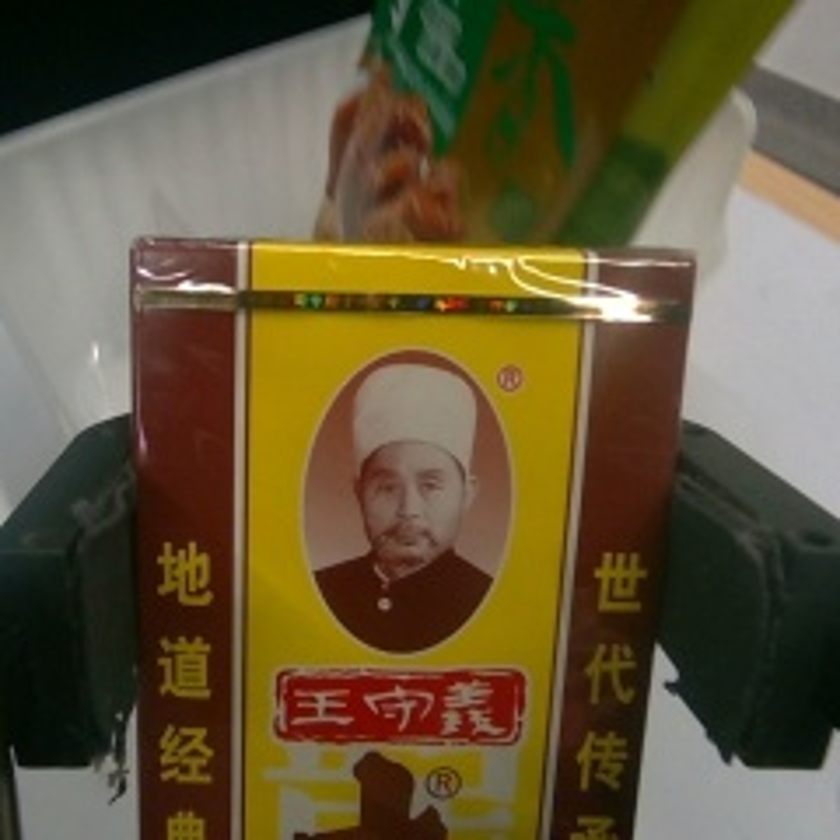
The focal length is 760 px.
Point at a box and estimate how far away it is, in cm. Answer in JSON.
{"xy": [407, 428], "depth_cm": 8.1}
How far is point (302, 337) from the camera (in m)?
0.080
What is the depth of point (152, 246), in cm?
7.9
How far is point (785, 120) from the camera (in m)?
1.542
